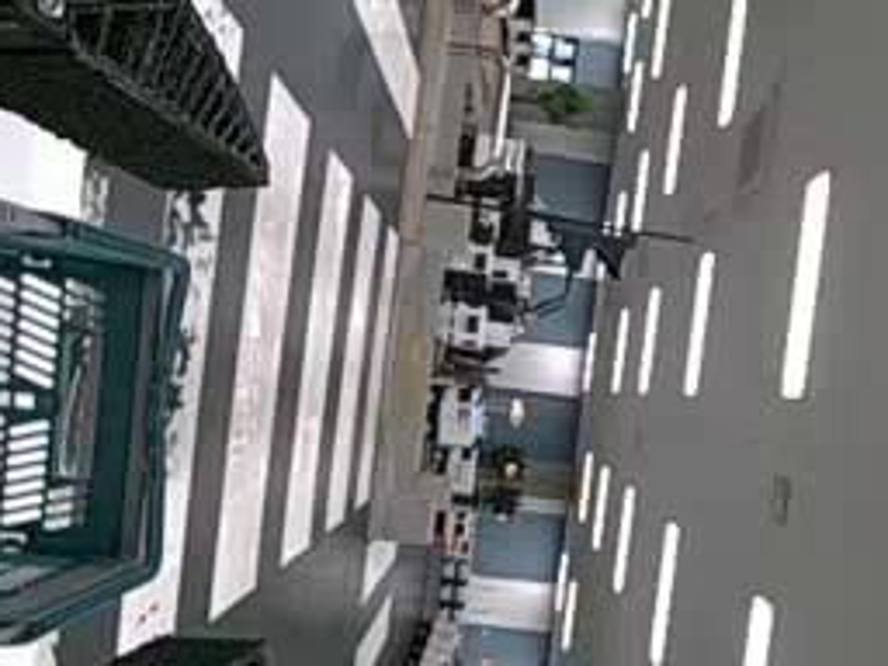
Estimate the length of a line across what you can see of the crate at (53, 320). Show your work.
Actual size ≈ 19.6 cm
Opposite edges: (49, 630), (52, 221)
Apparent size = √((52 − 49)² + (630 − 221)²) = 409 px
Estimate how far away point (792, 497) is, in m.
4.10
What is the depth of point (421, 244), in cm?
665.4
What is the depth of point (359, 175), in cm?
462.1
